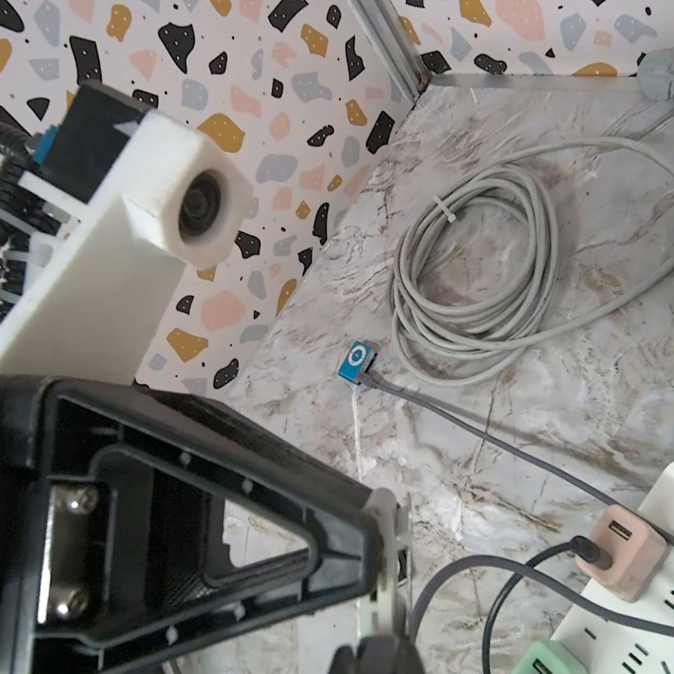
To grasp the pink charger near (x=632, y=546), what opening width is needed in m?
0.040 m.
